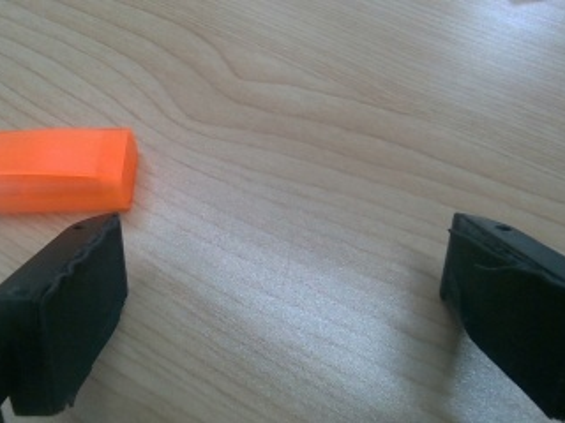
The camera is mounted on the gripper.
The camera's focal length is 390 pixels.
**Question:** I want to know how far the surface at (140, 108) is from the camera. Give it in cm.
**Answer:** About 12.8 centimetres

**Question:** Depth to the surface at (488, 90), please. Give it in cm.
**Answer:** About 14.2 centimetres

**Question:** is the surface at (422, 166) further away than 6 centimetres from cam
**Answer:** Yes

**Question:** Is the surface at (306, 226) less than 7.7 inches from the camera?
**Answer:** Yes

